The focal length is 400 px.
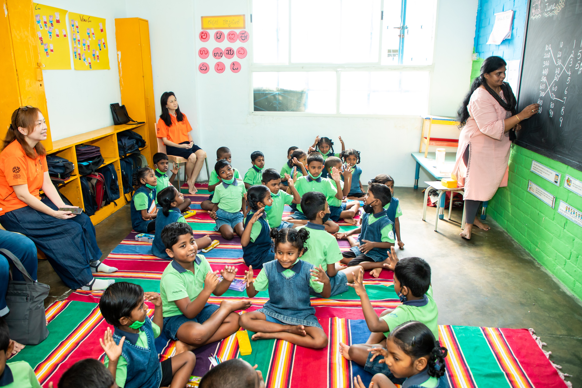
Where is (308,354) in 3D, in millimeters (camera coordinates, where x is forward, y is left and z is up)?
(2322, -100, -942)

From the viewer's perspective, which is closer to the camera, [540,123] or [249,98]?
[540,123]

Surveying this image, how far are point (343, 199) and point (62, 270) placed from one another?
275 cm

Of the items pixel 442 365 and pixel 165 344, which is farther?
pixel 165 344

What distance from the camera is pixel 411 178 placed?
6.01 meters

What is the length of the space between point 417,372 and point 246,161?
4982 mm

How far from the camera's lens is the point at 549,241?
132 inches

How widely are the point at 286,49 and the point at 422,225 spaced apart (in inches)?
129

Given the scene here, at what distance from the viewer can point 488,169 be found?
3.98 meters

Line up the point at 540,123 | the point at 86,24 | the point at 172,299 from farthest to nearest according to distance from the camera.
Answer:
the point at 86,24, the point at 540,123, the point at 172,299

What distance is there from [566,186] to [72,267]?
12.8 feet

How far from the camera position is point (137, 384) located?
1777 mm

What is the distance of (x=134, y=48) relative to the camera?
18.3 feet

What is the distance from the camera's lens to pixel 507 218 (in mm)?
4203

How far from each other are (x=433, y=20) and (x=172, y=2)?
3699 millimetres

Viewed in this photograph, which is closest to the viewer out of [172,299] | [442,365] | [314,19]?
[442,365]

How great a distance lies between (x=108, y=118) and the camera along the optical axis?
17.9 feet

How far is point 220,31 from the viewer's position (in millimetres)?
5816

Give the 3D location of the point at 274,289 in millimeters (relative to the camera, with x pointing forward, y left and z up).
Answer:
(2371, 97, -573)

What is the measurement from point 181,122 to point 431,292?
4593 mm

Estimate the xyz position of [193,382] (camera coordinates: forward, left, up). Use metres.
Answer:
(2.08, 0.51, -0.99)

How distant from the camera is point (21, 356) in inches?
93.1

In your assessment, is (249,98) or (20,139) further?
(249,98)
